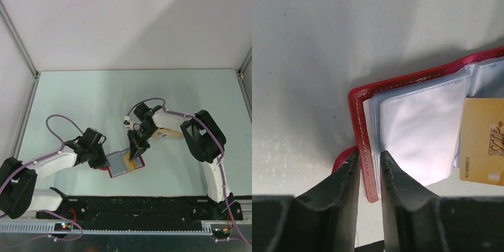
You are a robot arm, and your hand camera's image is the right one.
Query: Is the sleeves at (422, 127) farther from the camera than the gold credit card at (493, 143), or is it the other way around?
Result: The gold credit card
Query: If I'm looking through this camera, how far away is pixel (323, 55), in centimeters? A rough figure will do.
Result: 11 centimeters
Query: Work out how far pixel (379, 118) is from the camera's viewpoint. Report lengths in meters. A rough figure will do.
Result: 0.13 meters
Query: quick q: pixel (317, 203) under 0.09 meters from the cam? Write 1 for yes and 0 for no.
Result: 1
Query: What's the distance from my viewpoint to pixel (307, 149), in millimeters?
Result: 134 millimeters
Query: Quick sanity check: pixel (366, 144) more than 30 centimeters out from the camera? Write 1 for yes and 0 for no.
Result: 0
